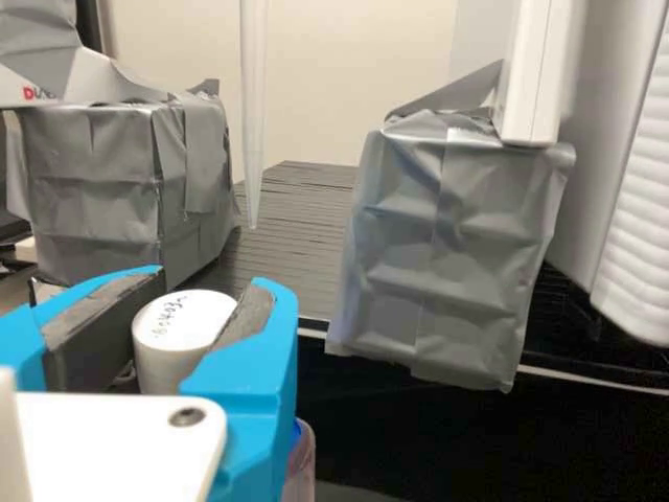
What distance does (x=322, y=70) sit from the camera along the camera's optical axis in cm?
88.9

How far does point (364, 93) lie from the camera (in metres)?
0.883

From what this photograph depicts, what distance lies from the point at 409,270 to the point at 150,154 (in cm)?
15.6

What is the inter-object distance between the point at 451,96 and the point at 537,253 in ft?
0.341

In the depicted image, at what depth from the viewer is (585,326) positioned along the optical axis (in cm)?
22.7

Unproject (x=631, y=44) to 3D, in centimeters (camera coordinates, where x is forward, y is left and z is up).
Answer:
(19.1, -12.3, 8.6)

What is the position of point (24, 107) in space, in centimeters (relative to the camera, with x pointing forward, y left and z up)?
(26.0, 17.4, 8.2)

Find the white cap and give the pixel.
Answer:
[180,333]

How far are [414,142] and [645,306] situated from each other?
112 millimetres

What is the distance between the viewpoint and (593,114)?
0.218 metres

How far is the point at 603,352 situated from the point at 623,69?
146mm

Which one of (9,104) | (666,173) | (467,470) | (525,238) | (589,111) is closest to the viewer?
(666,173)

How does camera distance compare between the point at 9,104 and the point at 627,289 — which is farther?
the point at 9,104

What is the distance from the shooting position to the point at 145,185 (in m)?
0.260

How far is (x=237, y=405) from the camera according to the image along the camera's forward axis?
0.073m

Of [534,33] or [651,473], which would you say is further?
[651,473]

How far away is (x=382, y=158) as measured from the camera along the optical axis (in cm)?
20.0

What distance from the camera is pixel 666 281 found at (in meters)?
0.173
